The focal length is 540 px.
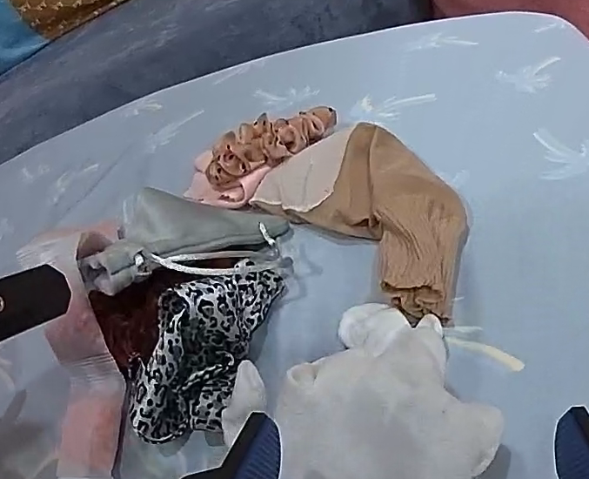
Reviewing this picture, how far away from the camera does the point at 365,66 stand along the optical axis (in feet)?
1.215

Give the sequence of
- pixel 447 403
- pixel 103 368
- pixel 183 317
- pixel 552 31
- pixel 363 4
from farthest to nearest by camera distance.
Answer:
pixel 363 4, pixel 552 31, pixel 103 368, pixel 183 317, pixel 447 403

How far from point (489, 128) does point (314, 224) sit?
0.109m

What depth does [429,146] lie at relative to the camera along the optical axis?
0.278 m

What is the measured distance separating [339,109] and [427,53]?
0.282 feet

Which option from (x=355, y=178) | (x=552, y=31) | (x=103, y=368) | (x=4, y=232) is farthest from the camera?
(x=4, y=232)

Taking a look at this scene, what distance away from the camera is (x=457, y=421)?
0.130 m

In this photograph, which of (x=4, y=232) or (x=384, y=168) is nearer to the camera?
(x=384, y=168)

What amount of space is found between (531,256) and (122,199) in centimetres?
25.7

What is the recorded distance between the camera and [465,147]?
0.269m

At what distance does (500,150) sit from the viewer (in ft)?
0.849

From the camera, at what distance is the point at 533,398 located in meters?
0.161

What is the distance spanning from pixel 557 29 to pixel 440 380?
1.068 ft

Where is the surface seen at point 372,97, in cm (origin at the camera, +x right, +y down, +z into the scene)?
(4.7, -9.0, 33.3)

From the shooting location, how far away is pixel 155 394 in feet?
0.617

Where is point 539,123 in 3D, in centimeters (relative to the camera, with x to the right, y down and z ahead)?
(13.0, -6.6, 26.7)

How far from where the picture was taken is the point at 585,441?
0.087m

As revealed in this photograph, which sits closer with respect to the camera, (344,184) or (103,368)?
(103,368)

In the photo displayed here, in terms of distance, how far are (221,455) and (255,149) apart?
0.521ft

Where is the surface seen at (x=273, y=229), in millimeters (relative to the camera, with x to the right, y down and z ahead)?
(-10, -5, 253)

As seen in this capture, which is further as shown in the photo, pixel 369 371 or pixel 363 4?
pixel 363 4

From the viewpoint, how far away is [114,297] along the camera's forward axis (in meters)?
0.221

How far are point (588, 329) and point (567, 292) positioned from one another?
0.063 ft
